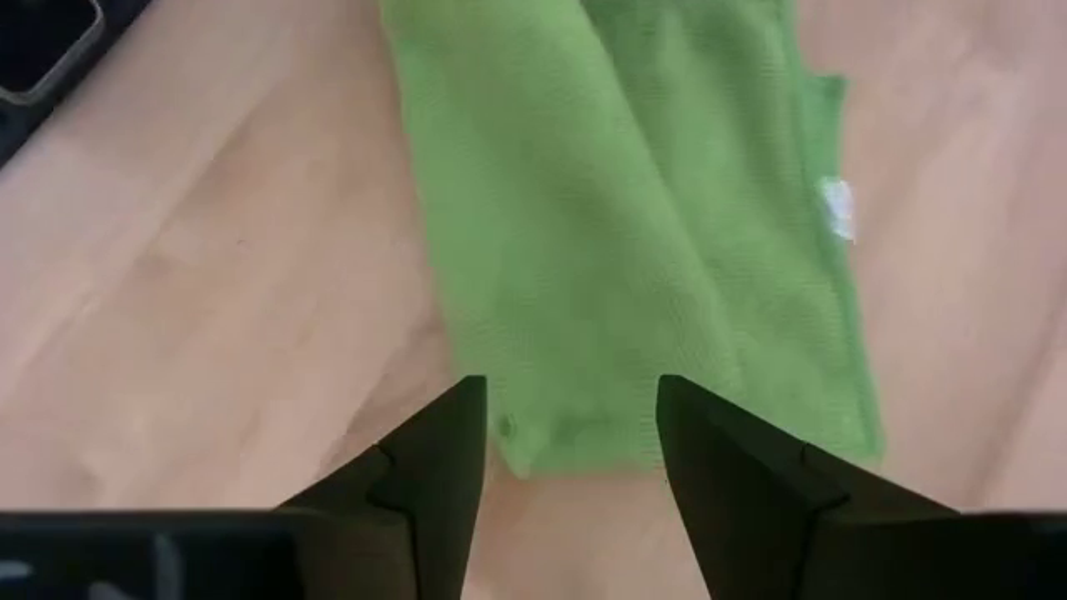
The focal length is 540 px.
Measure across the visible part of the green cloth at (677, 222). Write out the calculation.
True span ≈ 13.2 cm
Endpoints: (430, 250), (824, 207)
Apparent span = sqrt((824 - 430)^2 + (250 - 207)^2) = 396 px
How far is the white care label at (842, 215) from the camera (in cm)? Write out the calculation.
True span ≈ 2.2 cm
Endpoints: (833, 177), (848, 239)
Apparent span = sqrt((848 - 833)^2 + (239 - 177)^2) = 64 px
Depth = focal length * true span / apparent span = 540 * 2.2 / 64 = 18.6 cm
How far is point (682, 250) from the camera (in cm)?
15.8
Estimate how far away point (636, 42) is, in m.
0.18
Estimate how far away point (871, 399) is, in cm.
17.3
